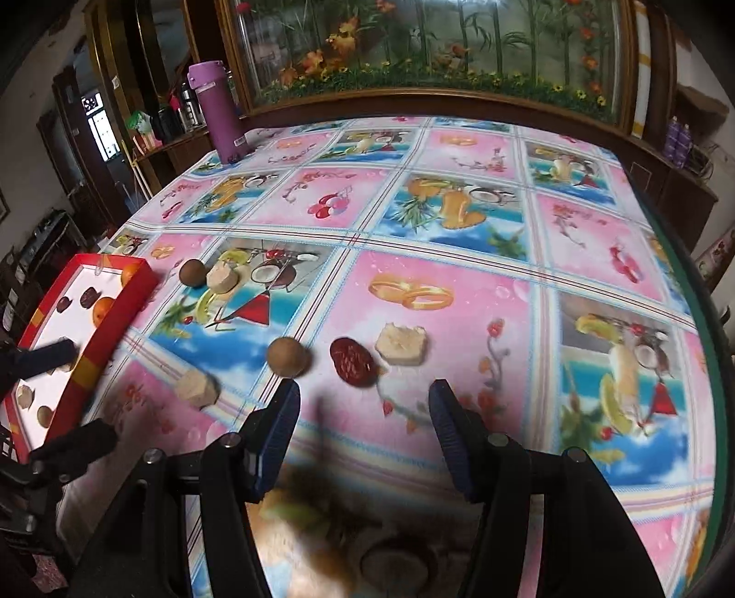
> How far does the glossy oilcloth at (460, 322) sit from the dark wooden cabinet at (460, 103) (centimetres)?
Roughly 108.0 cm.
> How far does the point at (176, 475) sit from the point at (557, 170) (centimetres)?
Roughly 43.4 cm.
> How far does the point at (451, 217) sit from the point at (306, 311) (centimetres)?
Roughly 14.2 cm.
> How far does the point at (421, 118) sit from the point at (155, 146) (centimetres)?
Roughly 179.1 cm.
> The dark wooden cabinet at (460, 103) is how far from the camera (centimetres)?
Roughly 81.9 cm.
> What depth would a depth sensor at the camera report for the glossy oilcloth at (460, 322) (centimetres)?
Roughly 15.6 cm.
